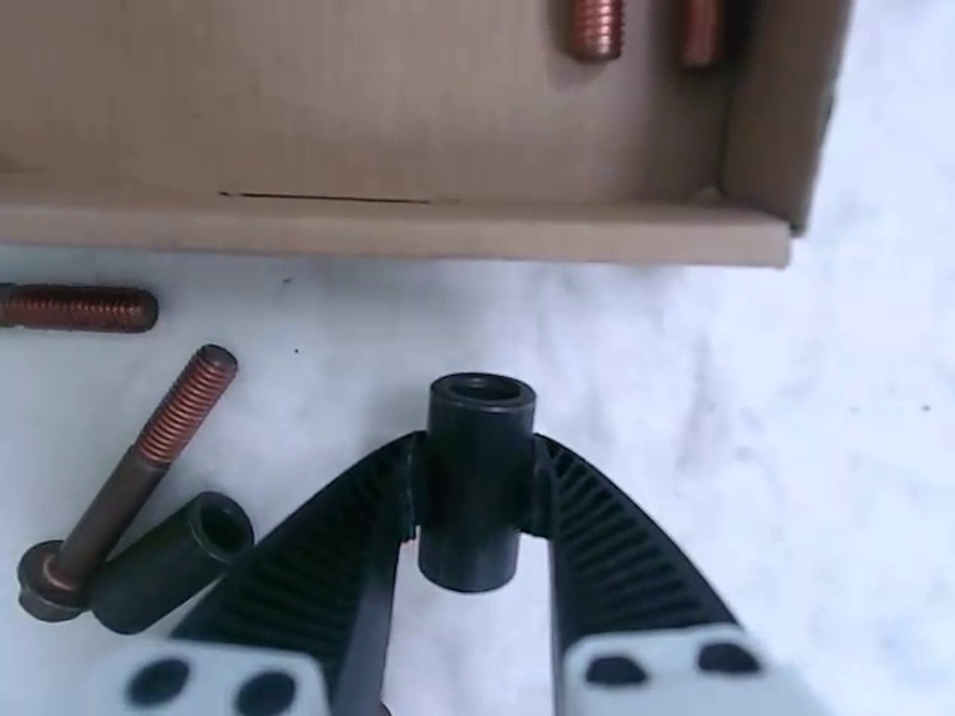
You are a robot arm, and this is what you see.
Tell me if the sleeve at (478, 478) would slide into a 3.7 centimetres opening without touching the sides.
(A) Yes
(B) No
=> A
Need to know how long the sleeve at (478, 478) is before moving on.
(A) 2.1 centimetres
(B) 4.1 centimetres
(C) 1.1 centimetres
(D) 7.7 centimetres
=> B
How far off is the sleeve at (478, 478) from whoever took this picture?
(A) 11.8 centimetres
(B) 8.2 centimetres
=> A
